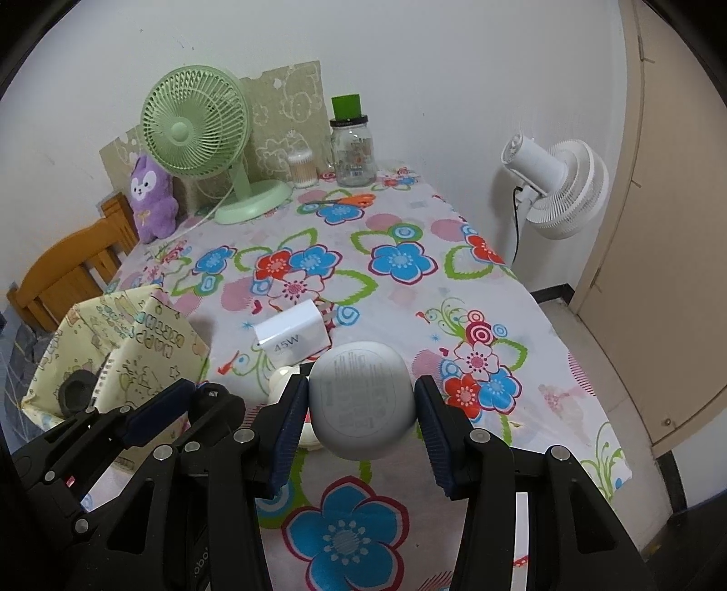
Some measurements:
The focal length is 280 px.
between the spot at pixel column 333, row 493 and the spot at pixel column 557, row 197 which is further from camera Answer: The spot at pixel column 557, row 197.
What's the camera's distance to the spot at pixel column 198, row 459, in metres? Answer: 0.066 m.
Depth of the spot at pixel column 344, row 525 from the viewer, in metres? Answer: 0.146 m.
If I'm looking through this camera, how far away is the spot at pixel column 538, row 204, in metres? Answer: 0.556 m.
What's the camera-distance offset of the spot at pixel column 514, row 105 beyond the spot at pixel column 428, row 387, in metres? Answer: 0.405 m.
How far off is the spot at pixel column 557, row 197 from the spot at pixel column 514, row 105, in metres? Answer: 0.289 m.
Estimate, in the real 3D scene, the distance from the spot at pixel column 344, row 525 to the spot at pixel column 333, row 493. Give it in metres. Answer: 0.025 m.
